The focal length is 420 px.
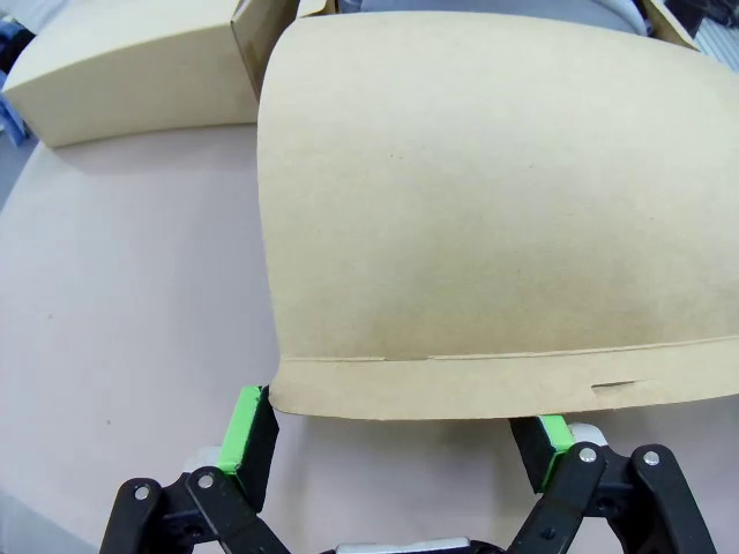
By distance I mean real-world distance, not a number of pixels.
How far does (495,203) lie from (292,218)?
67 millimetres

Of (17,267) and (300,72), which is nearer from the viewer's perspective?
(300,72)

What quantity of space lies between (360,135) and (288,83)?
3.5cm

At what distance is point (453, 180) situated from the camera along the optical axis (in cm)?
12.9

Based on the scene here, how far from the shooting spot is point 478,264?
0.439ft

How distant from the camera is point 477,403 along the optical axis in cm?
12.3

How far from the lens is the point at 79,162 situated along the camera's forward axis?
28.1cm

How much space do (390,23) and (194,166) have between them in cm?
17.6

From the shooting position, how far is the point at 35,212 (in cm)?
26.7

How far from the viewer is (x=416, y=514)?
0.561 ft

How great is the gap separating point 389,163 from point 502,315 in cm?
6.2

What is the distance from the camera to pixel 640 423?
0.174 metres

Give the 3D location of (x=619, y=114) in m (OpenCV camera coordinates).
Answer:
(0.087, -0.059, 0.120)

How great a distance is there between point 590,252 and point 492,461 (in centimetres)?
10.7

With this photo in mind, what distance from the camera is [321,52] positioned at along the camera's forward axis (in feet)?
0.447

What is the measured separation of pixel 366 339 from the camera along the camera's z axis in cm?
14.9

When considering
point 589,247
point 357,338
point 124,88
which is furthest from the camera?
point 124,88

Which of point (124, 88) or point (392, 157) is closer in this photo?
point (392, 157)

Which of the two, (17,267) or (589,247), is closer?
(589,247)

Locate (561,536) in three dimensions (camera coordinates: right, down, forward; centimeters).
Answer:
(3.8, 5.0, 6.7)

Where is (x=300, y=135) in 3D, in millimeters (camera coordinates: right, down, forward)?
(-23, -49, 133)

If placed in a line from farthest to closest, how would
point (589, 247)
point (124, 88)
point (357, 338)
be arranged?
1. point (124, 88)
2. point (357, 338)
3. point (589, 247)

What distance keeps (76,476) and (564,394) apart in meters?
0.253
